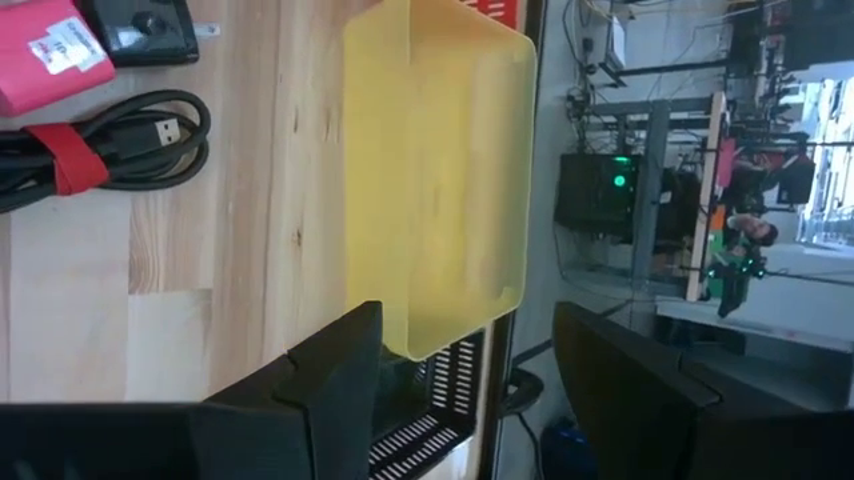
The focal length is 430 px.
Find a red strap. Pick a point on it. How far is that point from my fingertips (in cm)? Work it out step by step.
Where the fingertips would meet: pixel (471, 316), depth ~ 10.9 cm
Red strap: pixel (82, 172), depth ~ 17.7 cm
Ahead = object depth - fingertip depth = 17.7 - 10.9 = 6.8 cm
Right of the fingertips ~ -15.4 cm
Down from the fingertips ~ -4.7 cm
Total distance = sqrt(ahead**2 + right**2 + down**2) = sqrt(6.8**2 + (-15.4)**2 + (-4.7)**2) = 17.5 cm
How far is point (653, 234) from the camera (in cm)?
266.2
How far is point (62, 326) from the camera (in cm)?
19.9
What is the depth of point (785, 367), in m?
3.466
